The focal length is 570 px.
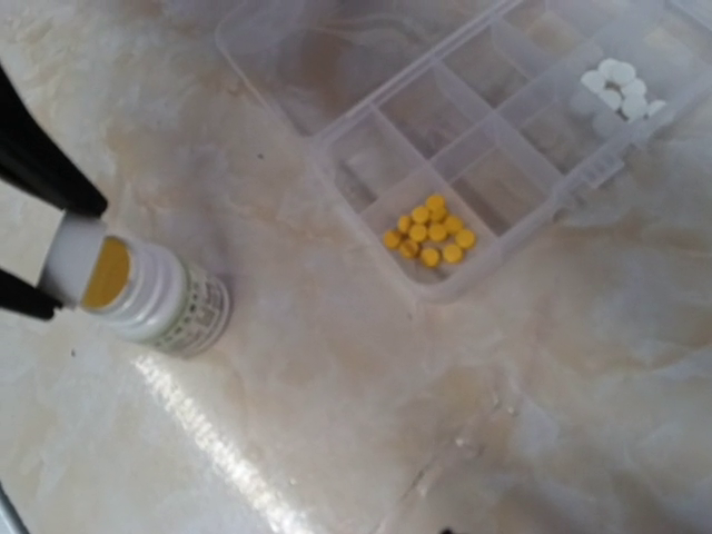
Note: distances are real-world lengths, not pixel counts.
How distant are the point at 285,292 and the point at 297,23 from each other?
11.2 cm

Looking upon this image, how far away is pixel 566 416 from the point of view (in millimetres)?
147

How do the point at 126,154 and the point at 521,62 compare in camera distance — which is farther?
the point at 126,154

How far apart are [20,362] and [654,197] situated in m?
0.23

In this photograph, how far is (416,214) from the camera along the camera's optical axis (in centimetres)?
17.5

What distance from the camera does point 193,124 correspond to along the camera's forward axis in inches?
8.49

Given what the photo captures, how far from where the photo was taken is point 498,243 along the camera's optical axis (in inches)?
6.55

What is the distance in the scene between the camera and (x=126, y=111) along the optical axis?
0.23 metres

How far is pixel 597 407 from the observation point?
14.5 centimetres

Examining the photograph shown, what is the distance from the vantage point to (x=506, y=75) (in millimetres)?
184

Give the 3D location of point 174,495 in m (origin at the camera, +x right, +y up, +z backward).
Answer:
(-0.057, -0.073, -0.170)

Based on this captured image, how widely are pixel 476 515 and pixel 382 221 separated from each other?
0.09 meters

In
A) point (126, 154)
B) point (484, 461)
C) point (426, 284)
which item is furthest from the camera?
point (126, 154)

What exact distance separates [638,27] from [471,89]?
6.4 centimetres

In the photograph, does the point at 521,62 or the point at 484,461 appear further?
the point at 521,62

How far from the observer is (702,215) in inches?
5.99

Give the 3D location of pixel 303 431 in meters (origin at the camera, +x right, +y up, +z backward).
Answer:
(-0.014, -0.049, -0.166)

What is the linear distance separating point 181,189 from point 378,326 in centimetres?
9.3

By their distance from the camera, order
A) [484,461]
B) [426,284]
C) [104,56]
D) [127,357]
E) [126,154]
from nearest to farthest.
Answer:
[484,461], [426,284], [127,357], [126,154], [104,56]

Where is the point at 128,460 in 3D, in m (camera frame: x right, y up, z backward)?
(-0.075, -0.065, -0.178)

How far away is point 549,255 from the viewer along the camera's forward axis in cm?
16.2

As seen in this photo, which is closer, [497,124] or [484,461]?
[484,461]

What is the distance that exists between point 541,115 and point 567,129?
0.40 inches
